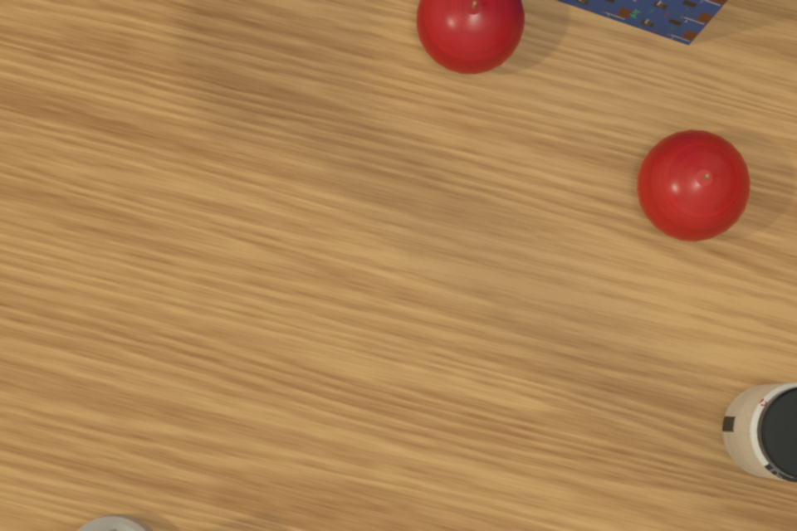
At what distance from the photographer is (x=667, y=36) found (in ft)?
3.81

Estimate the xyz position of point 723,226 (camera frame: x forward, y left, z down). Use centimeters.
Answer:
(109.8, -23.0, -2.7)

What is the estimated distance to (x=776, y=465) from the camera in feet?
3.37

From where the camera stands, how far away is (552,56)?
116.3 cm

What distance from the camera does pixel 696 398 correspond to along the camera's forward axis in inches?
44.90

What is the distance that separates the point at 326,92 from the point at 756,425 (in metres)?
0.40

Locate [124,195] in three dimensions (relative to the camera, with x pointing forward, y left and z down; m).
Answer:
(1.147, 0.203, -0.052)

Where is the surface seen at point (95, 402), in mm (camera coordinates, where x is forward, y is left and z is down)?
(1132, 222, 100)

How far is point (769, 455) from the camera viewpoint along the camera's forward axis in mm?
1029

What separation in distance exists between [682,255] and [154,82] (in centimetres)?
41.3

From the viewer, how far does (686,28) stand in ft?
3.69

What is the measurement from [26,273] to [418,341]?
0.29m

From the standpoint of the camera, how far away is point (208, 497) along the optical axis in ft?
3.70

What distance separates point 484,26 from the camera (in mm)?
1092

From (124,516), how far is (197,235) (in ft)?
0.69

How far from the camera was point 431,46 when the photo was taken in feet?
3.64

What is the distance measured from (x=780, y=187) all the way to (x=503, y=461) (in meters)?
0.29

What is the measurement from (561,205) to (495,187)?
5.1 centimetres
